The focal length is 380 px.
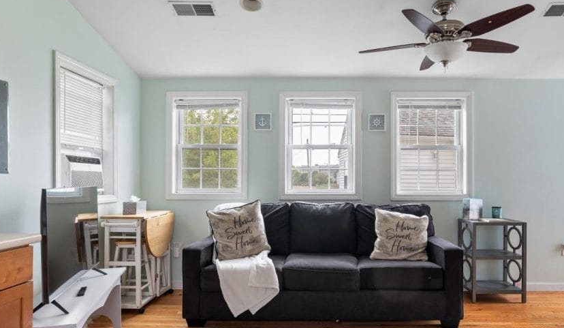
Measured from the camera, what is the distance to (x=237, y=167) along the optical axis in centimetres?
393

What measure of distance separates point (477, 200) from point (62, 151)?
3505 mm

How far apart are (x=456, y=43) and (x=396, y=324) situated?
6.66 ft

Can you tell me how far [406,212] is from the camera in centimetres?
332

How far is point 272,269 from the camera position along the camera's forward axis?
2.76 m

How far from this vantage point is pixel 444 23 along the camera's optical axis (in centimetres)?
228

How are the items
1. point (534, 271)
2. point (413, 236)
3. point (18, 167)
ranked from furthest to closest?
point (534, 271) → point (413, 236) → point (18, 167)

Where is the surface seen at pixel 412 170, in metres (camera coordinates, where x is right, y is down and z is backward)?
(1.34, 0.06, -3.77)

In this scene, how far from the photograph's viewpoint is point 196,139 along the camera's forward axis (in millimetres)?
4033

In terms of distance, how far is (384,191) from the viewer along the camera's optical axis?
12.2 ft

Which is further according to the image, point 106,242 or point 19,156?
point 106,242

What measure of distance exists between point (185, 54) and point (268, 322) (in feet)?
7.87

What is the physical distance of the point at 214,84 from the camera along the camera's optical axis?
13.0 ft

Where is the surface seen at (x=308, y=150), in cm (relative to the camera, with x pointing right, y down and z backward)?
(29, -14, -390)

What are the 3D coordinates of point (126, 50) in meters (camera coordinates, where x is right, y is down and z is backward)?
(-1.35, -0.99, -3.52)

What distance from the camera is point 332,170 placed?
386 centimetres

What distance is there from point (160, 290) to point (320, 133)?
7.00 feet

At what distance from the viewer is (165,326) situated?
285 centimetres

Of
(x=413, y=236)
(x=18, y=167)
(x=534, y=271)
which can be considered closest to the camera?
(x=18, y=167)

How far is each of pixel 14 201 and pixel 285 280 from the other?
176 centimetres

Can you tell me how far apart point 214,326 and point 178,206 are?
143cm

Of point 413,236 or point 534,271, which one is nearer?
point 413,236

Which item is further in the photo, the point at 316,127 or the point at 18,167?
the point at 316,127
